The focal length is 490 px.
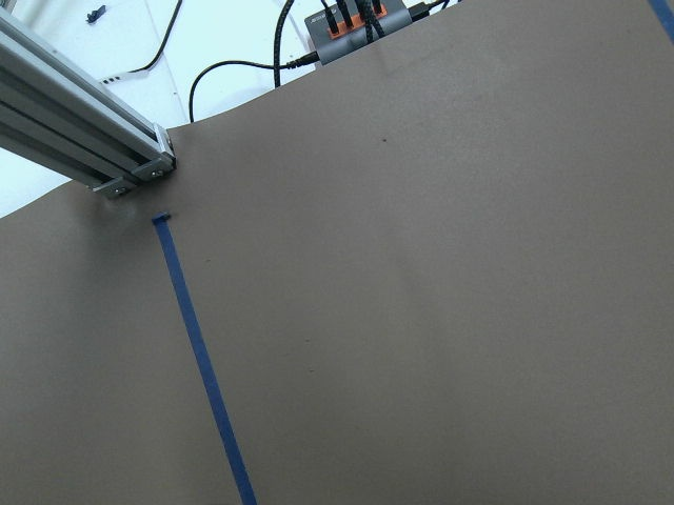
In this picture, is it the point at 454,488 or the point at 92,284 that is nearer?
the point at 454,488

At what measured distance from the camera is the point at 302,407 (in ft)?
1.12

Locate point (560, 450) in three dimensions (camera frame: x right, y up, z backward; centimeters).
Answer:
(14.1, -12.7, -30.8)

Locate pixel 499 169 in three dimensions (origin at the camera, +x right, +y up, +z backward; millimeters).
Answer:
(115, 58, -346)

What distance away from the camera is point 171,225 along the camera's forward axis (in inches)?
15.10

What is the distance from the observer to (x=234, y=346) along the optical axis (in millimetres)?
358

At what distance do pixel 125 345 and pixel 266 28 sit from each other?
0.35m

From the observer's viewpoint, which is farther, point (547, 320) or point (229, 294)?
point (229, 294)

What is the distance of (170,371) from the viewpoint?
36.3 cm

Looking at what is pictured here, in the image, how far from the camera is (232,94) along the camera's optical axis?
1.665 ft

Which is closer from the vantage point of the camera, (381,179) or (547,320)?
(547,320)

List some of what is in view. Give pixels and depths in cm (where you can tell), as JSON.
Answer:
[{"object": "cable hub", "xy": [352, 21]}, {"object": "aluminium post", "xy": [96, 148], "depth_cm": 32.8}]

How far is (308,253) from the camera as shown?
1.183 feet

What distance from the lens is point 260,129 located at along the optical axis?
1.258ft

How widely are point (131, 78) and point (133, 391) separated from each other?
0.35 meters

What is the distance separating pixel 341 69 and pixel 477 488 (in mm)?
314

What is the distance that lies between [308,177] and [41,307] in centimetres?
24.0

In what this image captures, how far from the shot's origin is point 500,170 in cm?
34.6
